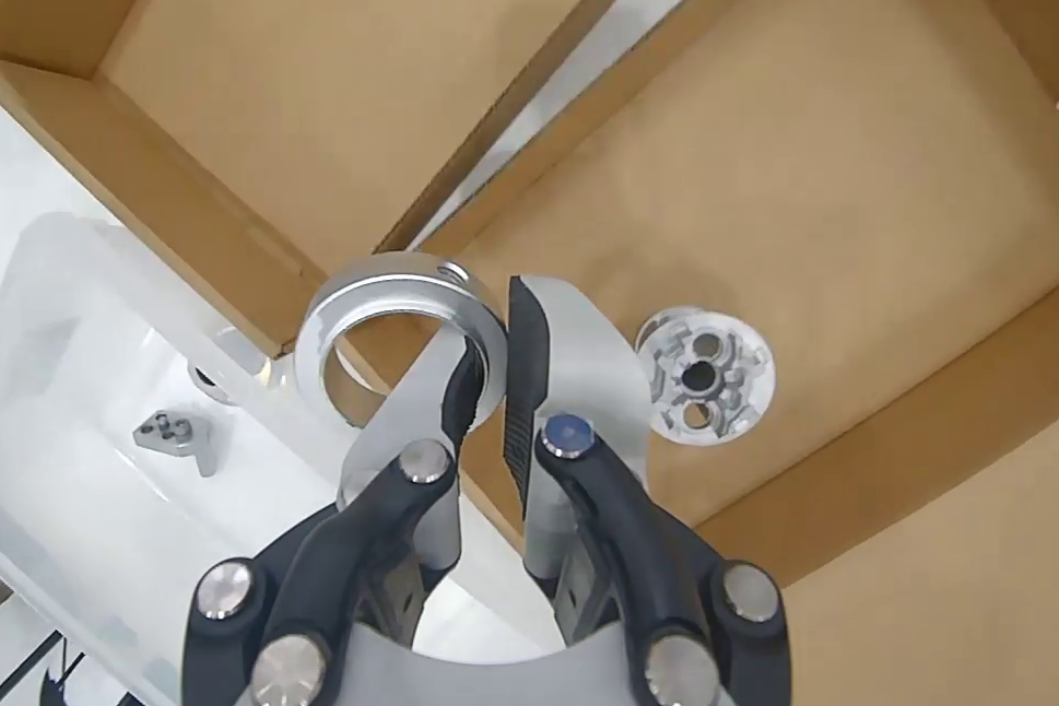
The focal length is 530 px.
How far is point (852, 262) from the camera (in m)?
0.244
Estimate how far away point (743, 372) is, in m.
0.222
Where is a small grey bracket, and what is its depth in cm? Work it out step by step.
Pixel: (179, 434)
Opposite edges: (146, 420), (214, 452)
Span in the image = sqrt((214 - 146)**2 + (452 - 420)**2) = 75 px
Real span ~ 4.4 cm
Distance from the camera = focal length * real span / span in the image = 530 * 4.4 / 75 = 31.1 cm
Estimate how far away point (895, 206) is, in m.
0.236
